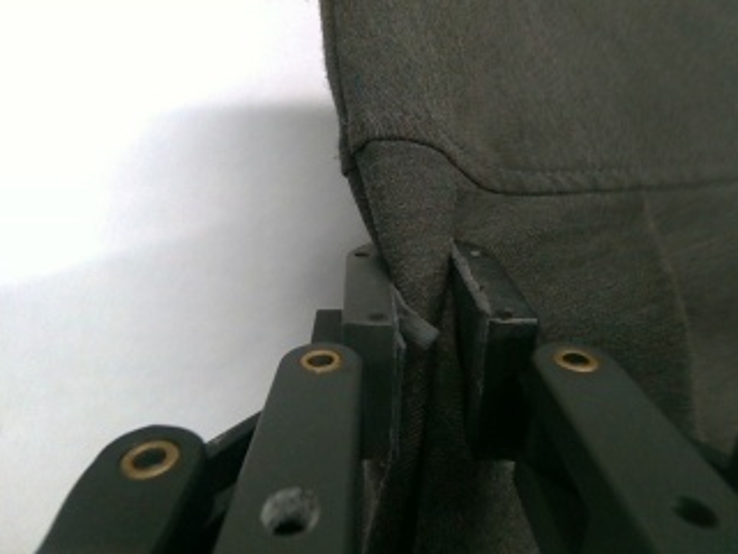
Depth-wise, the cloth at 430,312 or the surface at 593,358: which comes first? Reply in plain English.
Of the cloth at 430,312 and the surface at 593,358, the shallower in depth is the surface at 593,358.
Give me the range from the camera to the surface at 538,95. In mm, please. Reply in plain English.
The surface at 538,95 is at a depth of 166 mm.
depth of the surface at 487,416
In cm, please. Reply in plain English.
In camera coordinates, the surface at 487,416 has a depth of 8.3 cm.
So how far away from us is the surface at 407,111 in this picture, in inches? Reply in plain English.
The camera is separated from the surface at 407,111 by 4.5 in.
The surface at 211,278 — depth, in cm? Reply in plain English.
From the lens, the surface at 211,278 is about 17.4 cm away.
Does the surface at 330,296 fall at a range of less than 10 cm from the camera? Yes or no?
No.
